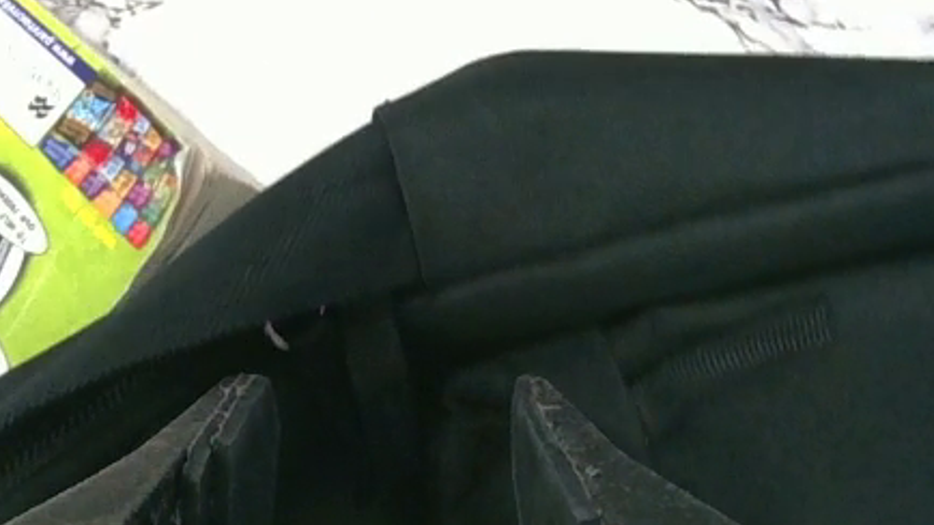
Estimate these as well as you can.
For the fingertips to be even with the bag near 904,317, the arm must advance 0.046 m.
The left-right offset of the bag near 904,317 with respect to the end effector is 0.113 m to the right.
